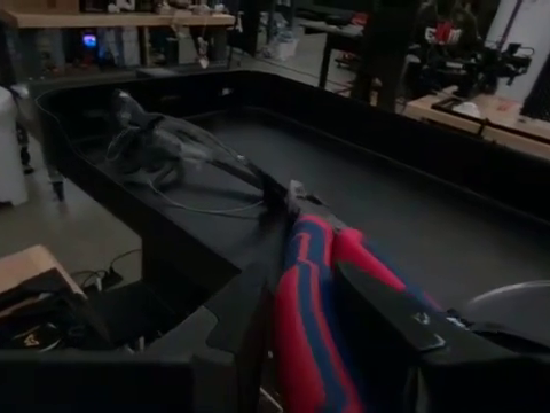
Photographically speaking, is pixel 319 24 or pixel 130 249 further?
pixel 319 24

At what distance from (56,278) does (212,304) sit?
0.67 m

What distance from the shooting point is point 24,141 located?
1949mm

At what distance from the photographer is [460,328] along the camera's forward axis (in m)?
0.07

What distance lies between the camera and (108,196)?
188 mm

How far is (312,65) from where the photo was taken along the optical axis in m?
4.87

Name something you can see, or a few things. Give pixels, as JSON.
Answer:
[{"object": "red-handled pliers", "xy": [311, 286]}]

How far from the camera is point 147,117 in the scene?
0.734ft

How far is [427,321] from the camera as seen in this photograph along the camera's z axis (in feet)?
0.22

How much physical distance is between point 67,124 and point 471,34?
4.10 metres

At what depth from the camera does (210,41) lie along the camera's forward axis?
95.75 inches

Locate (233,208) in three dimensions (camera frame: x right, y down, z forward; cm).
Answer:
(-2.7, 0.1, 23.3)

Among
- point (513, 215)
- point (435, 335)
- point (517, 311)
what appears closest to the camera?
point (435, 335)

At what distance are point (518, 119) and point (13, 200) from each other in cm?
292.9

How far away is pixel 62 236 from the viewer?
1.89 meters

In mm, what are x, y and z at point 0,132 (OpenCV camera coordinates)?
(-1364, -367, 1769)

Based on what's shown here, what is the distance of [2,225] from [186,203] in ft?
7.13

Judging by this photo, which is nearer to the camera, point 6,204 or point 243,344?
point 243,344
